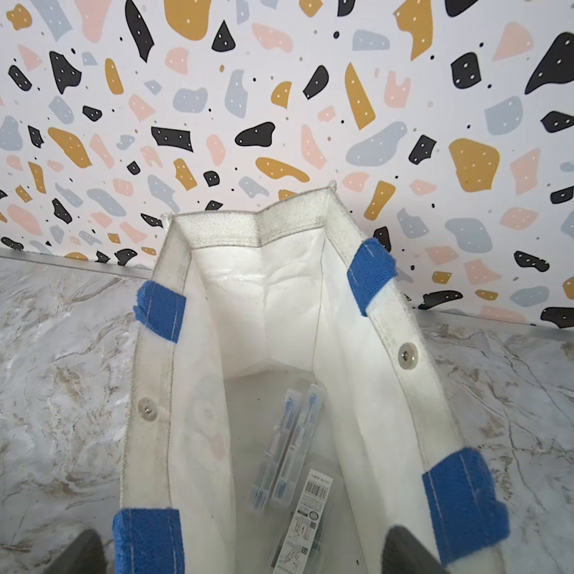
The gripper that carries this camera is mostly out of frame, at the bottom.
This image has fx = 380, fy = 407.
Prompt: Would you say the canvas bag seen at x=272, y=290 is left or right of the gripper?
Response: Right.

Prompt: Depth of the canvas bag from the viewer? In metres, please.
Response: 0.353 meters.

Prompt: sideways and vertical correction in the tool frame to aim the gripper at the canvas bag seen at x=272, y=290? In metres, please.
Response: Right: 0.024 meters, down: 0.036 meters.

